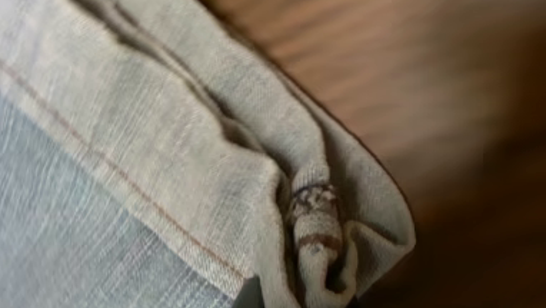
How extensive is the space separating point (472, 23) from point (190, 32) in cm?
5.9

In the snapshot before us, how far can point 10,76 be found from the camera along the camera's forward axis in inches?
5.00

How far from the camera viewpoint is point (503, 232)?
0.085 m

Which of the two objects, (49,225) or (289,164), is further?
(49,225)

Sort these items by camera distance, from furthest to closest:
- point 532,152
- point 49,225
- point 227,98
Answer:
1. point 49,225
2. point 227,98
3. point 532,152

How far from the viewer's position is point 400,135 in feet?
0.293

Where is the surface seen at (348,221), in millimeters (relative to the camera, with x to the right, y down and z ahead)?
(16, 14, 95)

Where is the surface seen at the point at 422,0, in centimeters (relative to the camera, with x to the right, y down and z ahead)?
(2.8, -2.8, 8.3)

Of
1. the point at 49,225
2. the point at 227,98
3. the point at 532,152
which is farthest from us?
the point at 49,225

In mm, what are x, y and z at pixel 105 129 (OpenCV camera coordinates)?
(-41, -6, 117)

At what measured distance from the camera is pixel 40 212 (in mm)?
133

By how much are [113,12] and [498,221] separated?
0.315 feet

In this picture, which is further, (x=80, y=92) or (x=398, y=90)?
(x=80, y=92)

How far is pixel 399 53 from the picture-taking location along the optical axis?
86 millimetres

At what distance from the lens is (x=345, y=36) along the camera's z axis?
9.0 cm

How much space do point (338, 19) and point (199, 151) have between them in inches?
1.66

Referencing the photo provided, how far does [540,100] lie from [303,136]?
0.045 m

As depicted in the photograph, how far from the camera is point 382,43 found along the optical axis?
87 millimetres

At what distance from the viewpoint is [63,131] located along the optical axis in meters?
0.123

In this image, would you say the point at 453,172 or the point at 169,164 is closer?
the point at 453,172

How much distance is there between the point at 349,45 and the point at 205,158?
0.041 metres

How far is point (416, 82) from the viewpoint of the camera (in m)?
0.086

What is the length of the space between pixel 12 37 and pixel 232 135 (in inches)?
2.71
